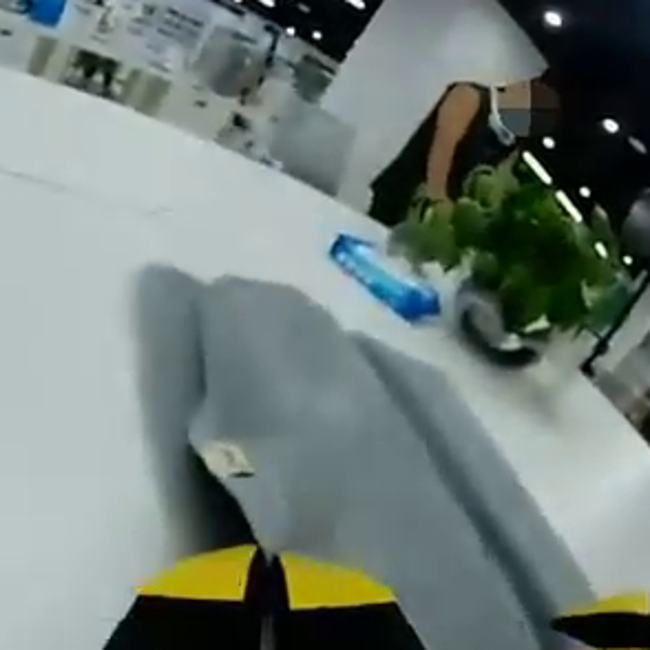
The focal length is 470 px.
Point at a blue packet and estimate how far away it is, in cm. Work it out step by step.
Pixel: (381, 273)
Endpoints: (336, 239), (435, 313)
Size in pixels = √((435 − 336)² + (313 − 239)²) = 124 px
Physical size ≈ 17.6 cm
Depth = focal length × physical size / size in pixels = 470 × 17.6 / 124 = 66.7 cm
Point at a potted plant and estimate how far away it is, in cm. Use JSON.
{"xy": [538, 268], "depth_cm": 58.6}
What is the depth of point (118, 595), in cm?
14.6
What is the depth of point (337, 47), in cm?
459.3
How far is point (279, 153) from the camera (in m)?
2.33
